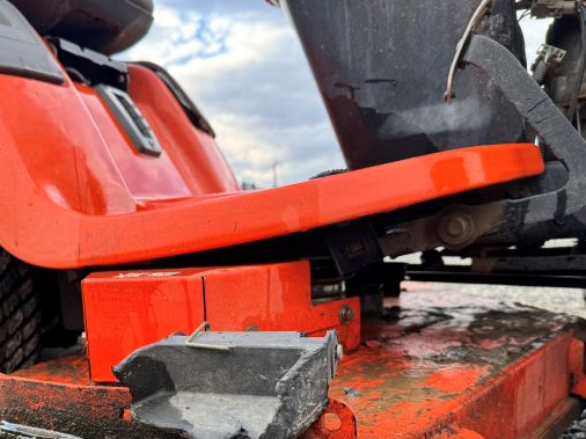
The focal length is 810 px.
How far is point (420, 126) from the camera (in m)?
1.100
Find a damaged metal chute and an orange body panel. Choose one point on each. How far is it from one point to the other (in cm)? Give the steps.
Damaged metal chute: at (235, 399), depth ≈ 74.7 cm
Orange body panel: at (95, 176), depth ≈ 117.6 cm
Gap in the image plane ≈ 33.7 cm
Depth gap = 117.6 - 74.7 = 42.9 cm
Total distance = √(gap in the image plane² + depth gap²) = √(33.7² + 42.9²) = 54.6 cm
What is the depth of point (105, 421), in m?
0.885
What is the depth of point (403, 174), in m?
0.974
